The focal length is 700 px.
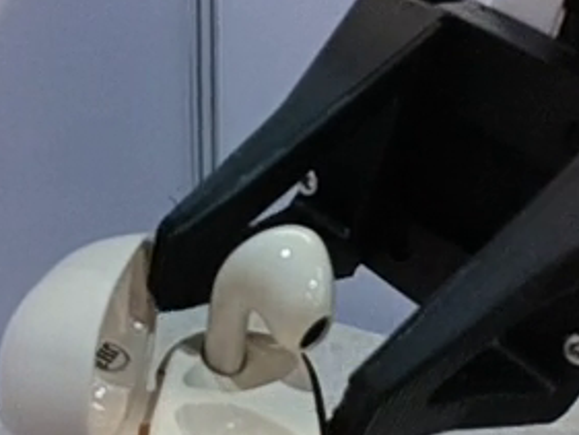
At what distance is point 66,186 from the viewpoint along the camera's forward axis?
2.718 ft

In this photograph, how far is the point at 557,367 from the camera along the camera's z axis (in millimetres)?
135

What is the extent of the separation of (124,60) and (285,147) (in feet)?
2.67

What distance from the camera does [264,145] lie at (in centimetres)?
11.6

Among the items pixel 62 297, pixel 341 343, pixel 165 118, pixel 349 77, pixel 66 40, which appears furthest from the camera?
pixel 165 118

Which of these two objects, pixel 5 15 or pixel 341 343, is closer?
pixel 5 15

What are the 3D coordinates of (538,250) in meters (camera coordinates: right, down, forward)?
(0.038, 0.005, 0.102)

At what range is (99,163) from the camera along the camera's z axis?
0.87 metres

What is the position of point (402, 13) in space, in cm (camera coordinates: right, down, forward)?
(2.4, -4.2, 13.9)

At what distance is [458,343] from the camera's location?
9.5 cm

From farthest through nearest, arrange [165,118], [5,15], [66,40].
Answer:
[165,118] → [66,40] → [5,15]

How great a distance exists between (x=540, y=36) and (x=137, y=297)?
3.99 inches

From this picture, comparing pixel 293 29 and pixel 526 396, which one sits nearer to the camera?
pixel 526 396

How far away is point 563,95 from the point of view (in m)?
0.13

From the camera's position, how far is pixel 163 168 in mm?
998

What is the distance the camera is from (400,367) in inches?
3.62

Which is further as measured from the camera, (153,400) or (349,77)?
(349,77)

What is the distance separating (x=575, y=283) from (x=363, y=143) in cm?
5.7

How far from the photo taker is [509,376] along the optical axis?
131 millimetres

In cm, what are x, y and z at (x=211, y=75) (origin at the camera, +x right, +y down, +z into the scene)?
(-11.6, -21.2, 102.6)

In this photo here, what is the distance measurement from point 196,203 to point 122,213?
851 mm

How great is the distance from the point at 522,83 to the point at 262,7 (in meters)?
0.87
